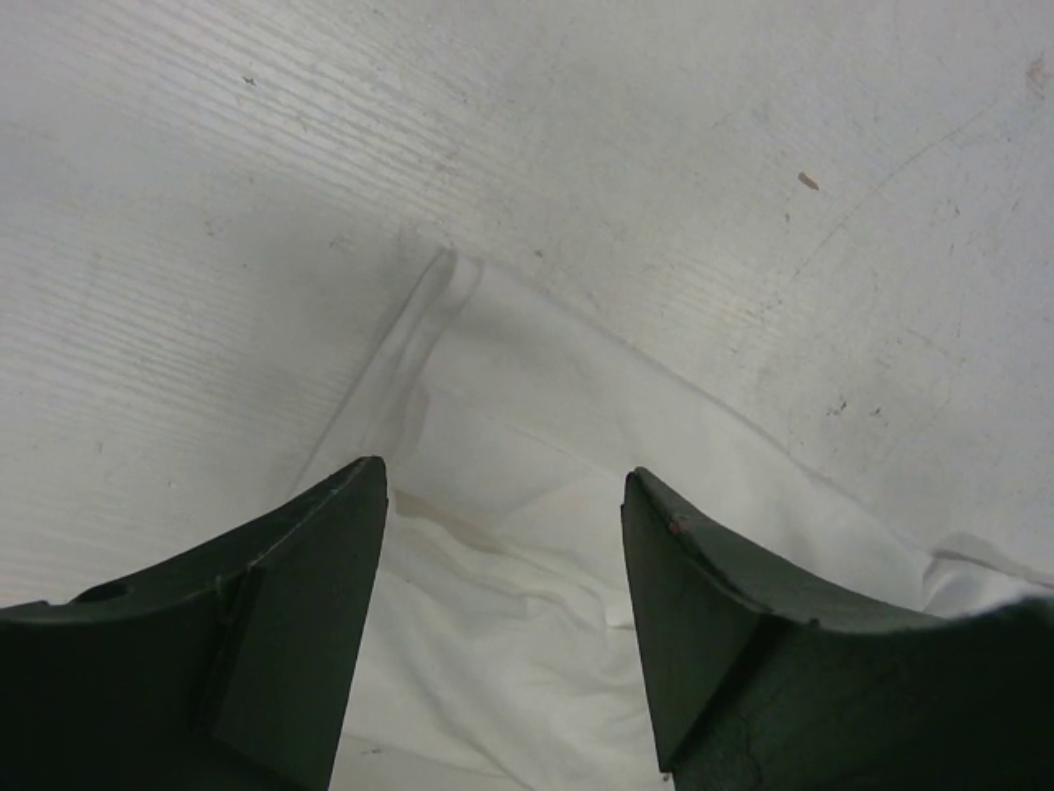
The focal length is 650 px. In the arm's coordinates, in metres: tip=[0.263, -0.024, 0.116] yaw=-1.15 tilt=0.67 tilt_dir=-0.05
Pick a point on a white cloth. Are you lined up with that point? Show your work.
White cloth: pixel (511, 419)
Going straight down, the gripper lands at: (420, 371)
Error right in the image: about 0.036 m
Error up in the image: about -0.023 m
Image right, in the arm's axes = (cos(yaw), sin(yaw)) = (cos(-1.15), sin(-1.15)) = (0.408, -0.913)
Image up, in the arm's axes = (-sin(yaw), cos(yaw)) = (0.913, 0.408)
Move = error right * image right + error up * image up = 0.036 * (0.408, -0.913) + (-0.023) * (0.913, 0.408) = (-0.006, -0.042) m
Target = tip + move = (0.263, -0.024) + (-0.006, -0.042) = (0.257, -0.066) m
Length of the move = sqrt((-0.006)^2 + (-0.042)^2) = 0.042 m
Lined up (within 0.02 m)? 0.042 >= 0.02, so no
